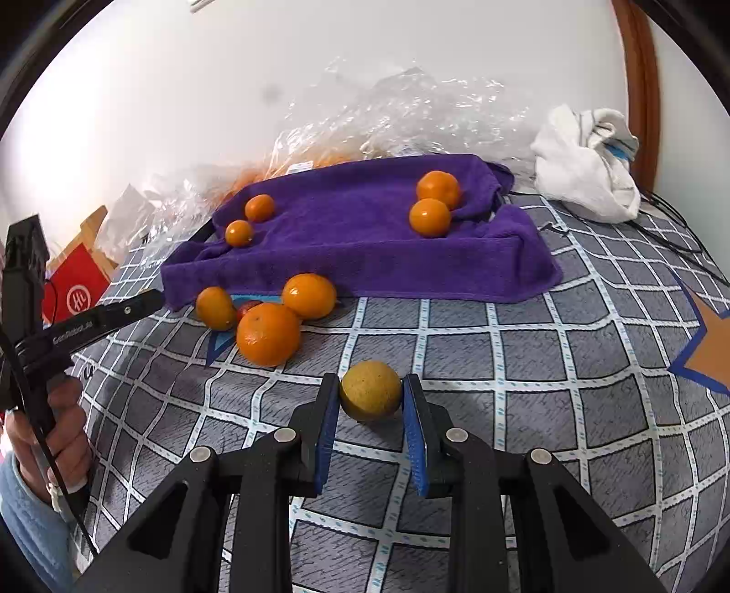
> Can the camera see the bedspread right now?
Yes
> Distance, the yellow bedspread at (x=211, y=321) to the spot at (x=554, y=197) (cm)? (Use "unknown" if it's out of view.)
unknown
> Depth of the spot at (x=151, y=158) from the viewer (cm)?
48.9 cm
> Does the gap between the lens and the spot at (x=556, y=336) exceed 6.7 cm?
Yes
